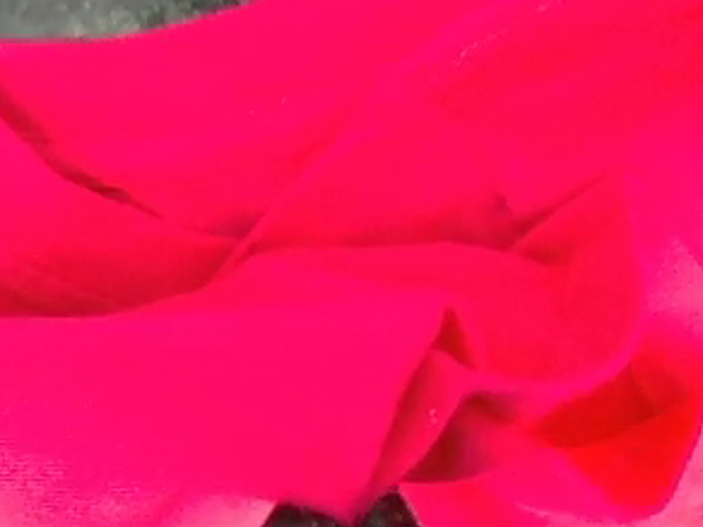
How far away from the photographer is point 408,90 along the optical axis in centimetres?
18.3

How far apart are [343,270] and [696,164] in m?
0.071

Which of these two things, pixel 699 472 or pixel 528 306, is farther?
pixel 699 472

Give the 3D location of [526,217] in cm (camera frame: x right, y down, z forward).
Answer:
(3.5, -0.9, 18.8)

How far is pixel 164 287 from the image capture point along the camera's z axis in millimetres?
192

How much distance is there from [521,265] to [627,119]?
0.034 m

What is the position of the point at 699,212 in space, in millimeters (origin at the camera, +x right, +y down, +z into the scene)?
(69, -10, 186)

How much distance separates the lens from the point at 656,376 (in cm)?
19.8

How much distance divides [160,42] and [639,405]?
12.2 cm

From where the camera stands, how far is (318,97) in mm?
188

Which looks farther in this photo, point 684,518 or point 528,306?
point 684,518

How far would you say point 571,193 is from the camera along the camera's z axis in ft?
0.607

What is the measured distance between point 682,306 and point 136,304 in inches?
4.37

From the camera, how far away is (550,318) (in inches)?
7.00

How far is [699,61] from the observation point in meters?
0.182

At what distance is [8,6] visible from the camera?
0.614 feet

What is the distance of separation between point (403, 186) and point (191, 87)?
0.150ft

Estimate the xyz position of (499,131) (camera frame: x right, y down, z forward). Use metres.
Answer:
(0.029, -0.025, 0.185)

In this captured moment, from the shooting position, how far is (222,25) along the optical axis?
0.186 metres

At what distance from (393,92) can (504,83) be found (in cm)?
2.1
